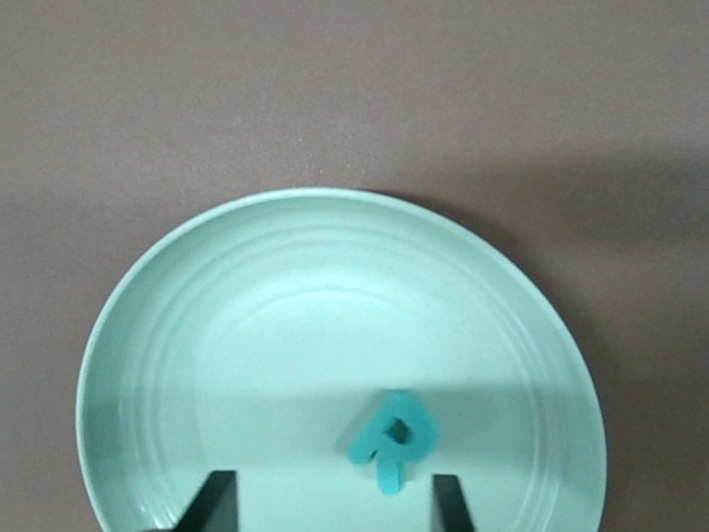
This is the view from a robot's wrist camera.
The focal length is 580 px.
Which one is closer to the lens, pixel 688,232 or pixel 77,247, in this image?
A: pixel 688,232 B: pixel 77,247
A: pixel 688,232

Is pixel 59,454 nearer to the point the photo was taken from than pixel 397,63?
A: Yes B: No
B: No

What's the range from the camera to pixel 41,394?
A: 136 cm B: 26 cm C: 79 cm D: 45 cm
B: 26 cm

